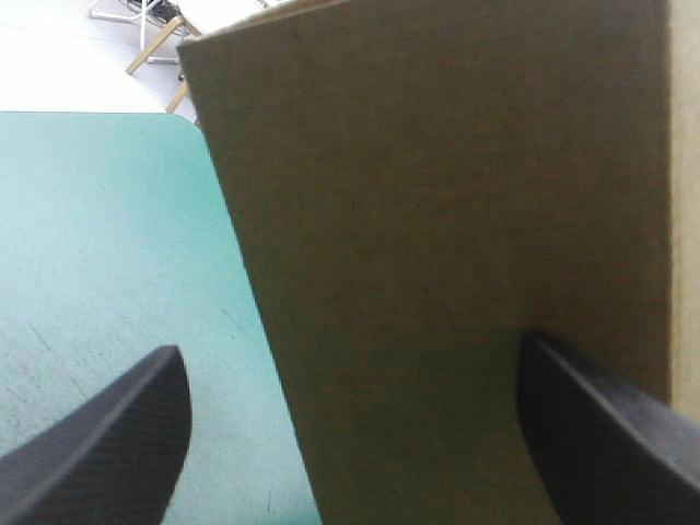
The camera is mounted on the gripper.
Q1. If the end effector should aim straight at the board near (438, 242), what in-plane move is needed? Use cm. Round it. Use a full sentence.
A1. To center the board on the tool axis, the gripper moves 2 centimeters to the right and 3 centimeters up.

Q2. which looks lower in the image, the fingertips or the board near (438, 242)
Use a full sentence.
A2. The fingertips are lower in the image.

